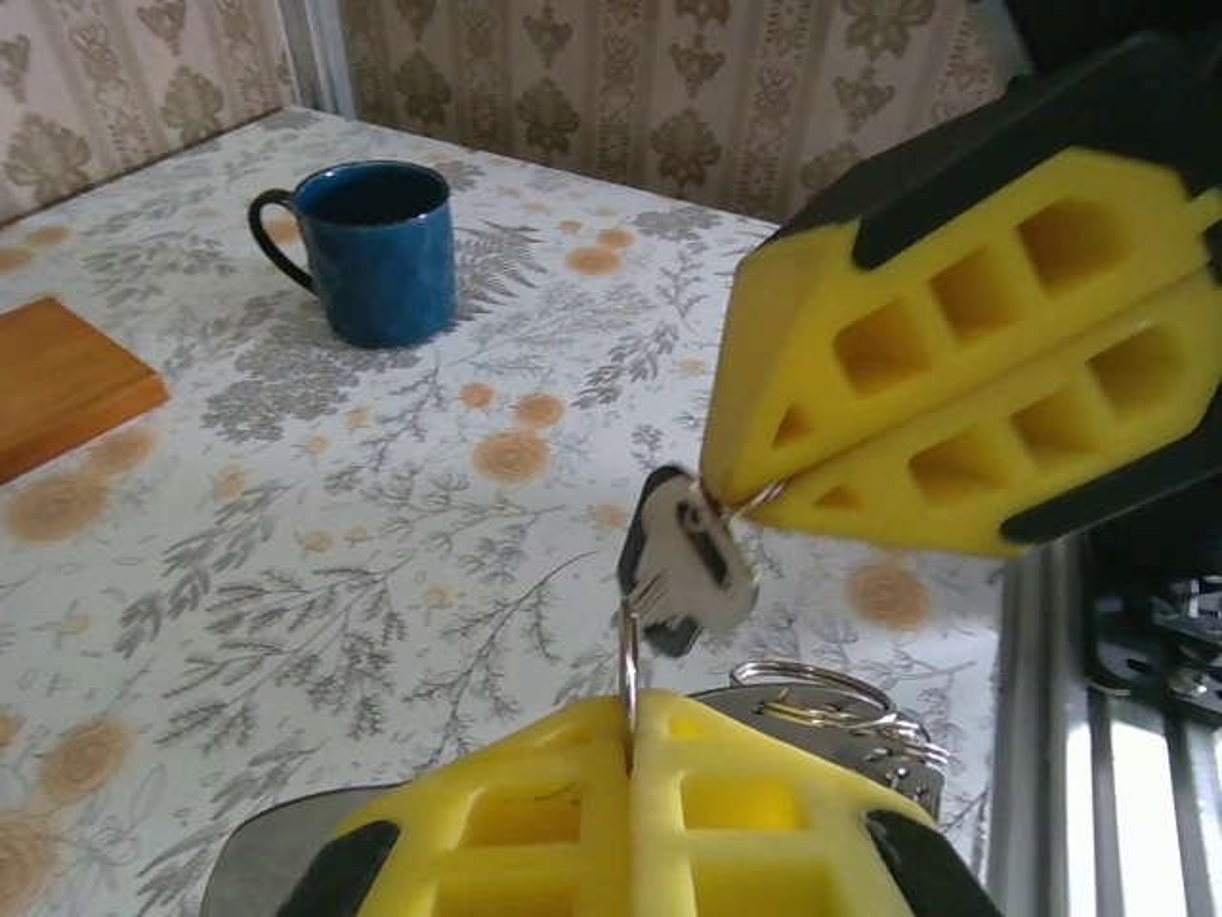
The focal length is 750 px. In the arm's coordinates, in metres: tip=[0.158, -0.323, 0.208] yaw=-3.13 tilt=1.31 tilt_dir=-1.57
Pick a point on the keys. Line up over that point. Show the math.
Keys: pixel (684, 570)
Going straight down, the gripper lands: below the picture
Offset right in the picture ≈ 0.008 m
Offset up in the picture ≈ 0.026 m
Picture right, in the arm's axes = (cos(yaw), sin(yaw)) = (cos(-3.13), sin(-3.13)) = (-1.000, -0.012)
Picture up, in the arm's axes = (-sin(yaw), cos(yaw)) = (0.012, -1.000)
Move = offset right · picture right + offset up · picture up = 0.008 · (-1.000, -0.012) + 0.026 · (0.012, -1.000) = (-0.008, -0.026) m
Target = tip + move = (0.158, -0.323) + (-0.008, -0.026) = (0.150, -0.349) m
Length of the move = √((-0.008)² + (-0.026)²) = 0.027 m
Lined up already (within 0.02 m)? 0.027 ≥ 0.02, so no
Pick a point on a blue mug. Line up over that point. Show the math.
Blue mug: pixel (375, 249)
Going straight down, the gripper lands: below the picture
Offset right in the picture ≈ -0.131 m
Offset up in the picture ≈ 0.336 m
Picture right, in the arm's axes = (cos(yaw), sin(yaw)) = (cos(-3.13), sin(-3.13)) = (-1.000, -0.012)
Picture up, in the arm's axes = (-sin(yaw), cos(yaw)) = (0.012, -1.000)
Move = offset right · picture right + offset up · picture up = -0.131 · (-1.000, -0.012) + 0.336 · (0.012, -1.000) = (0.135, -0.334) m
Target = tip + move = (0.158, -0.323) + (0.135, -0.334) = (0.293, -0.657) m
Length of the move = √(0.135² + (-0.334)²) = 0.360 m
Lined up already (within 0.02 m)? 0.360 ≥ 0.02, so no
